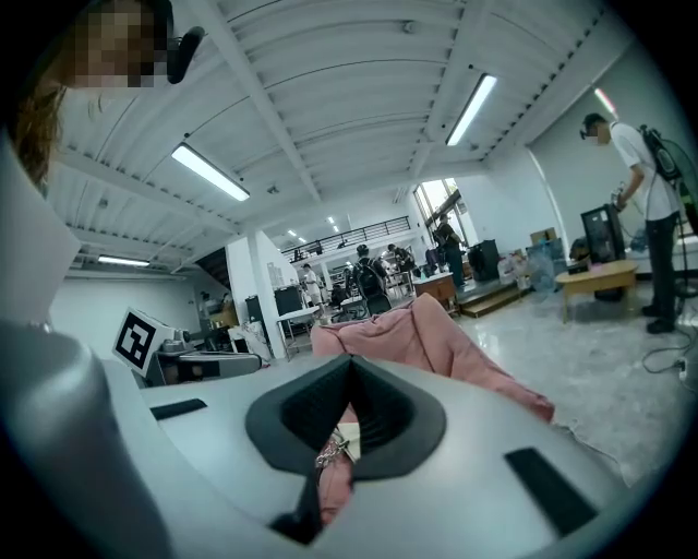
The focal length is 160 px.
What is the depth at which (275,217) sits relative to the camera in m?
2.934

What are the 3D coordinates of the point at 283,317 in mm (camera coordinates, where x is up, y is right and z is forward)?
(-754, -1244, 2854)

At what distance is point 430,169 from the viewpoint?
2709mm

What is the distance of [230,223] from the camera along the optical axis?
280.7 centimetres

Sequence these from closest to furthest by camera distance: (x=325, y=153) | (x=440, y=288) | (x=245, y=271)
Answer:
1. (x=325, y=153)
2. (x=440, y=288)
3. (x=245, y=271)

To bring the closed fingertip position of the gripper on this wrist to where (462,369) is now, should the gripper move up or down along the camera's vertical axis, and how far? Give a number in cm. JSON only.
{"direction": "down", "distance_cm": 28.1}

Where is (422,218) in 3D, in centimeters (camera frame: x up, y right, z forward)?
(162.7, 204.0, 432.8)

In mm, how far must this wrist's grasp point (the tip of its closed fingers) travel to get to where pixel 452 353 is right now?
645

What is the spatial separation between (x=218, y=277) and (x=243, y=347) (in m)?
2.791

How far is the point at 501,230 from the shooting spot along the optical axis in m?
2.738

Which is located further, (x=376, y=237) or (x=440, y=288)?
(x=376, y=237)

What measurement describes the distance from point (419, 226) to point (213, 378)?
16.094ft

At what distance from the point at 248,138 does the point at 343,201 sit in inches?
74.31

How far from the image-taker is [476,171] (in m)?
2.625

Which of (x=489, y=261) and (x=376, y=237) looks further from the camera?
(x=376, y=237)

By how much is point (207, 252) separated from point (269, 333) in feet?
8.243

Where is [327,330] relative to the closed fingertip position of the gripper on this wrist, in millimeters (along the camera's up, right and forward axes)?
(-195, -99, 624)

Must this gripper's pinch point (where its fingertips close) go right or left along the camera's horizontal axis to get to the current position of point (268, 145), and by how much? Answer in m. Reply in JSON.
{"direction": "left", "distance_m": 0.970}

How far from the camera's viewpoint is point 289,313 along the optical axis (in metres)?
2.885

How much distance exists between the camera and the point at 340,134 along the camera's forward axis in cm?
168.8

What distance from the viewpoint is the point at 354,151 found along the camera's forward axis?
2033 mm

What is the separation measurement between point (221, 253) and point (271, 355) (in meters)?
2.784

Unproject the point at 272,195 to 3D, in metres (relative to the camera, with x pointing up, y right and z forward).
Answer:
(1.395, -1.368, 2.545)

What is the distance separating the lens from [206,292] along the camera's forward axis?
3.795 meters

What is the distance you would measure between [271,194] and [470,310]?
12.352ft

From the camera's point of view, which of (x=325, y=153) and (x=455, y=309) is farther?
(x=455, y=309)

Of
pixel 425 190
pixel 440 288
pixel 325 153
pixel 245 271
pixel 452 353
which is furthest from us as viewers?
pixel 425 190
